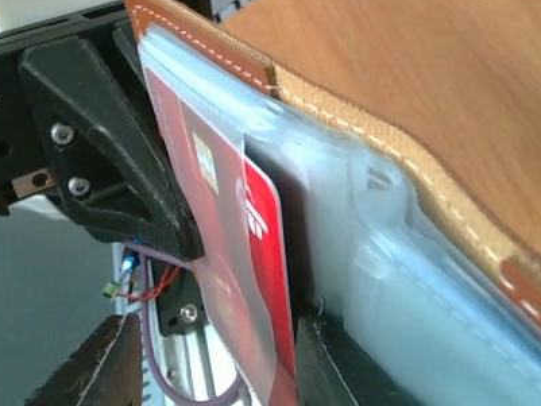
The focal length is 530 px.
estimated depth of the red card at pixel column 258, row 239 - 9.2 cm
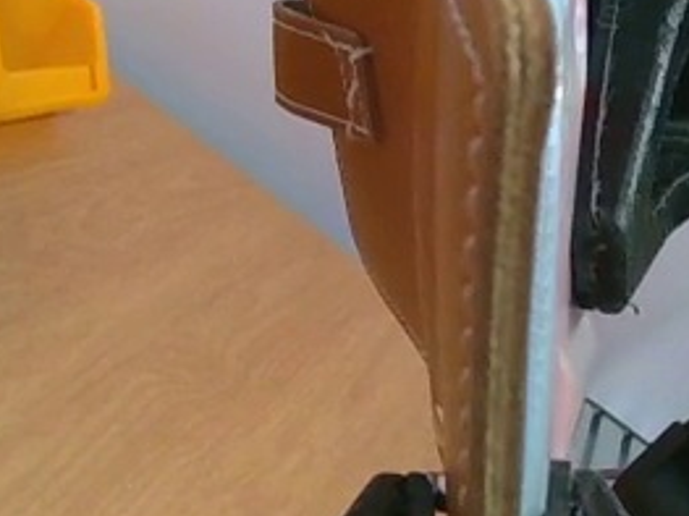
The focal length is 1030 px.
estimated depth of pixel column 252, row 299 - 68.5 cm
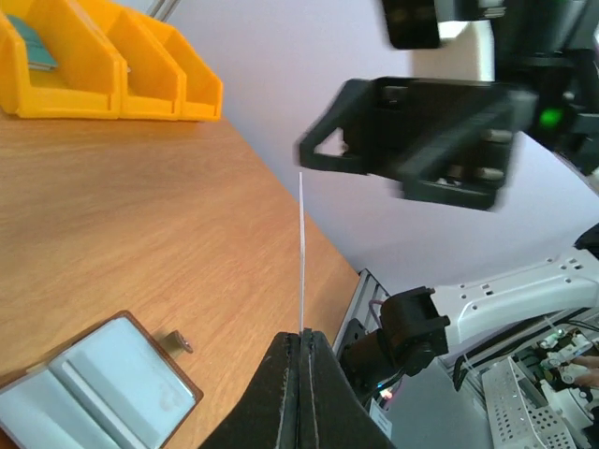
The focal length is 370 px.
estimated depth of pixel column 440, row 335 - 43.3 cm
